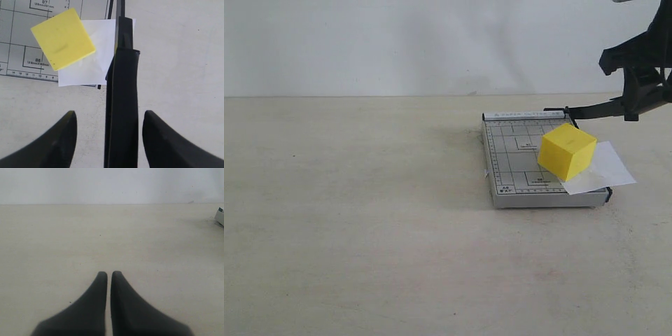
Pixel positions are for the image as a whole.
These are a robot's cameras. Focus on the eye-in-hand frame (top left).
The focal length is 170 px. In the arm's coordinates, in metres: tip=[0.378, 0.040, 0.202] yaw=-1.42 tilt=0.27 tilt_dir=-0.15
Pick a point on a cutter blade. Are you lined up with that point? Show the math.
Cutter blade: at (122, 105)
Going straight down, the gripper lands at: (110, 122)
Error right in the picture ≈ 0.006 m
Error up in the picture ≈ 0.015 m
Picture right, in the arm's axes = (cos(yaw), sin(yaw)) = (cos(-1.42), sin(-1.42)) = (0.150, -0.989)
Picture up, in the arm's axes = (-sin(yaw), cos(yaw)) = (0.989, 0.150)
Move = error right × picture right + error up × picture up = 0.006 × (0.150, -0.989) + 0.015 × (0.989, 0.150) = (0.016, -0.004) m
New position = tip + move = (0.378, 0.040) + (0.016, -0.004) = (0.394, 0.036) m
Length of the move = √(0.016² + (-0.004)²) = 0.016 m
Lined up (within 0.02 m)? 0.016 < 0.02, so yes
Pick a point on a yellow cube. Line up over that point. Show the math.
Yellow cube: at (63, 39)
Going straight down, the gripper lands at: (110, 122)
Error right in the picture ≈ -0.050 m
Error up in the picture ≈ 0.068 m
Picture right, in the arm's axes = (cos(yaw), sin(yaw)) = (cos(-1.42), sin(-1.42)) = (0.150, -0.989)
Picture up, in the arm's axes = (-sin(yaw), cos(yaw)) = (0.989, 0.150)
Move = error right × picture right + error up × picture up = -0.050 × (0.150, -0.989) + 0.068 × (0.989, 0.150) = (0.060, 0.060) m
New position = tip + move = (0.378, 0.040) + (0.060, 0.060) = (0.438, 0.100) m
Length of the move = √(0.060² + 0.060²) = 0.085 m
Lined up before the move (within 0.02 m)? 0.085 ≥ 0.02, so no
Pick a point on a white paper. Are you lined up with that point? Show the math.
White paper: at (95, 67)
Going straight down, the gripper lands at: (110, 122)
Error right in the picture ≈ -0.009 m
Error up in the picture ≈ 0.032 m
Picture right, in the arm's axes = (cos(yaw), sin(yaw)) = (cos(-1.42), sin(-1.42)) = (0.150, -0.989)
Picture up, in the arm's axes = (-sin(yaw), cos(yaw)) = (0.989, 0.150)
Move = error right × picture right + error up × picture up = -0.009 × (0.150, -0.989) + 0.032 × (0.989, 0.150) = (0.030, 0.014) m
New position = tip + move = (0.378, 0.040) + (0.030, 0.014) = (0.408, 0.054) m
Length of the move = √(0.030² + 0.014²) = 0.033 m
Lined up (within 0.02 m)? 0.033 ≥ 0.02, so no
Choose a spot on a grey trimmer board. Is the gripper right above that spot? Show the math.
Grey trimmer board: at (21, 42)
Going straight down, the gripper lands at: (110, 122)
Error right in the picture ≈ -0.125 m
Error up in the picture ≈ 0.068 m
Picture right, in the arm's axes = (cos(yaw), sin(yaw)) = (cos(-1.42), sin(-1.42)) = (0.150, -0.989)
Picture up, in the arm's axes = (-sin(yaw), cos(yaw)) = (0.989, 0.150)
Move = error right × picture right + error up × picture up = -0.125 × (0.150, -0.989) + 0.068 × (0.989, 0.150) = (0.049, 0.134) m
New position = tip + move = (0.378, 0.040) + (0.049, 0.134) = (0.427, 0.174) m
Length of the move = √(0.049² + 0.134²) = 0.143 m
Lined up (within 0.02 m)? 0.143 ≥ 0.02, so no
